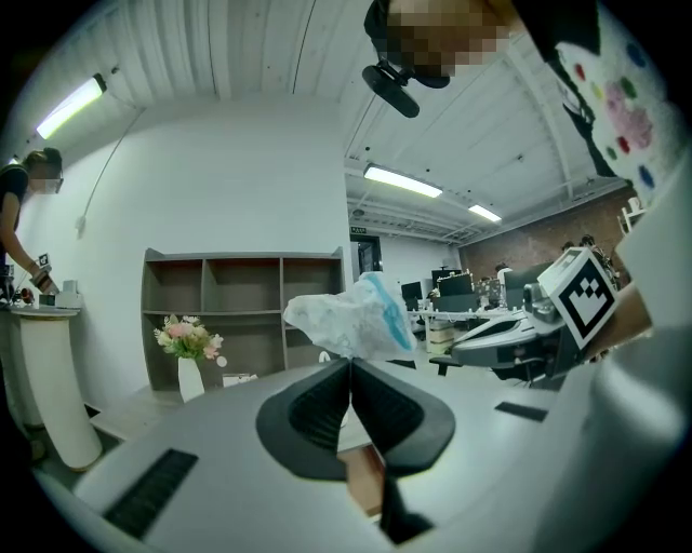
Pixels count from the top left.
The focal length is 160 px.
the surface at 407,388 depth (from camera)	66 mm
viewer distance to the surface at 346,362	102 mm
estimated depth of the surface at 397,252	3807 mm
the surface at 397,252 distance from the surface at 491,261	2661 mm
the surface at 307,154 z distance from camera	869 mm
